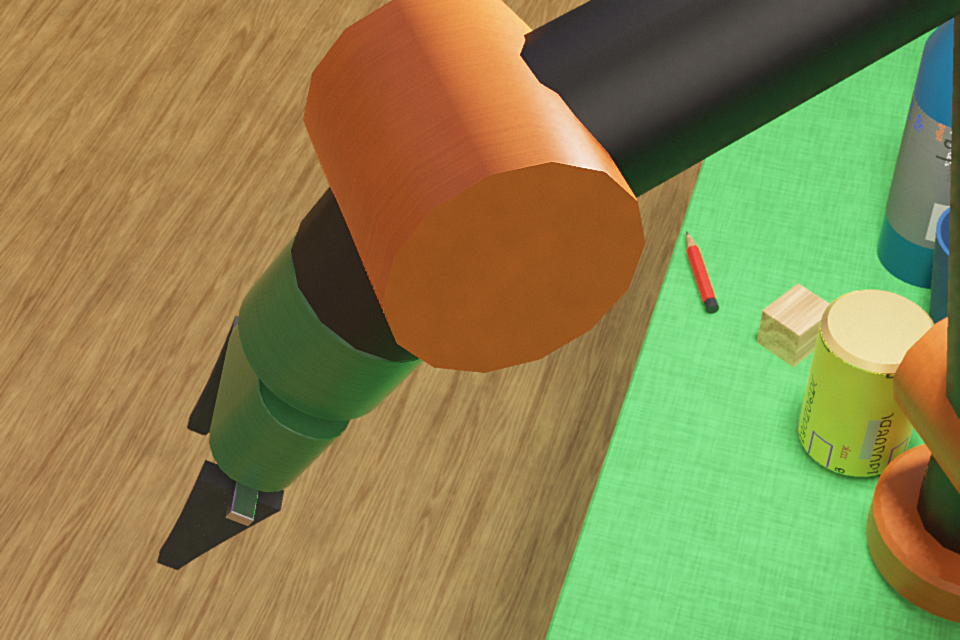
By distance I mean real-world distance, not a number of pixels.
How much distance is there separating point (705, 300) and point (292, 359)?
2.029ft

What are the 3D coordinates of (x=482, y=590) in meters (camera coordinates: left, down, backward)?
(-0.003, 0.311, -1.931)

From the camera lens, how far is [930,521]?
1043 mm

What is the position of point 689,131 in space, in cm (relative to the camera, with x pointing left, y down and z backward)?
(-7.7, -6.9, -61.8)

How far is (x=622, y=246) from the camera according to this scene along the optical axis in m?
0.597

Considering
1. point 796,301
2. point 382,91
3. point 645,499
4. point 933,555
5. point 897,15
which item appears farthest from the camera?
point 796,301

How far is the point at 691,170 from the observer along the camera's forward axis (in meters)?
2.453

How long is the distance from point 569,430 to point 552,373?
98 millimetres

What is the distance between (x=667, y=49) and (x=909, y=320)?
51.9 cm

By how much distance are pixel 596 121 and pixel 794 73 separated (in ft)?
0.283

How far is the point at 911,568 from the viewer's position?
1.035 meters

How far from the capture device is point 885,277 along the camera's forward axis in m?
1.261

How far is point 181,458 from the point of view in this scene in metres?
2.066

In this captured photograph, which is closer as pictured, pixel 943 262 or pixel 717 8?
pixel 717 8

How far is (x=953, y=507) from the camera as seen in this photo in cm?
101.7

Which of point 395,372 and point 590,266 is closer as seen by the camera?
point 590,266

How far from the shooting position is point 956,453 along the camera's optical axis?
97.0 cm

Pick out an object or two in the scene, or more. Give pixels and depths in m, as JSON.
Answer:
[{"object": "block", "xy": [792, 325], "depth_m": 1.179}, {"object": "pencil", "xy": [701, 276], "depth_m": 1.246}]
